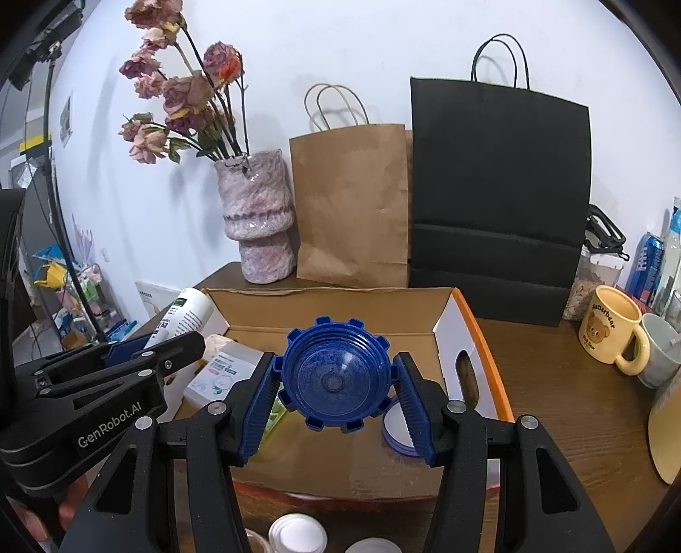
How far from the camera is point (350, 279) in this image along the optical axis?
42.7 centimetres

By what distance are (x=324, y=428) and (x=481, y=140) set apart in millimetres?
356

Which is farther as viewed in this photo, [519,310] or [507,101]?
[519,310]

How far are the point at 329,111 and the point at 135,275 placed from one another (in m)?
1.084

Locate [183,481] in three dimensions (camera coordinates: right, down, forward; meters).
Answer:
(-0.139, 0.175, 0.156)

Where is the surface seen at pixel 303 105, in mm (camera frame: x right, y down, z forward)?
(-61, -330, 385)

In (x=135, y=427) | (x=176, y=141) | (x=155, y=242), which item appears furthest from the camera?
(x=155, y=242)

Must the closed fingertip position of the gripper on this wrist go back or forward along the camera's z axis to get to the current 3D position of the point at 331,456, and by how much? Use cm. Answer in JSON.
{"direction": "forward", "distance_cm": 6.0}

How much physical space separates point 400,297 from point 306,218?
236 millimetres

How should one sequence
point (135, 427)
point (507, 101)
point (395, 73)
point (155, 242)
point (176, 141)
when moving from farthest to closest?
point (155, 242) > point (176, 141) > point (395, 73) > point (507, 101) > point (135, 427)

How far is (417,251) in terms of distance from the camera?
33.6 centimetres

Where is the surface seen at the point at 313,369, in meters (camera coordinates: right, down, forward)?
(-0.010, 0.035, 0.108)

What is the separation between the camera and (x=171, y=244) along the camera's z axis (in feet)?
2.317

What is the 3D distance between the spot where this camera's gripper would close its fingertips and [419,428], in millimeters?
63

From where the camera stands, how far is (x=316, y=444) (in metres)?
0.200

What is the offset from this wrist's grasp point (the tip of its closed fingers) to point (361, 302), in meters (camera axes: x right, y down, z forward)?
(0.028, -0.020, 0.176)

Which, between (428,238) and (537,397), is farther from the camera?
(428,238)

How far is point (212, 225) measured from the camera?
60.1 cm

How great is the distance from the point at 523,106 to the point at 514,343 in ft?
0.998

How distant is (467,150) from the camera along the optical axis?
0.832ft

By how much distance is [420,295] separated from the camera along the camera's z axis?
0.291 metres

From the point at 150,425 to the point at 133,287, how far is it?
1327 millimetres

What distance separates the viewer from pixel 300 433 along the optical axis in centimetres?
21.1

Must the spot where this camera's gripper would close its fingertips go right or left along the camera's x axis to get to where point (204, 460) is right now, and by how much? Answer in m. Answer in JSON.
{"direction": "left", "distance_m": 0.034}

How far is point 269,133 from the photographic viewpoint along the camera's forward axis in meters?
0.432

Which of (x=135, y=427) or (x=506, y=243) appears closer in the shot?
(x=135, y=427)

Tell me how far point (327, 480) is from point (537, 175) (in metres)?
0.389
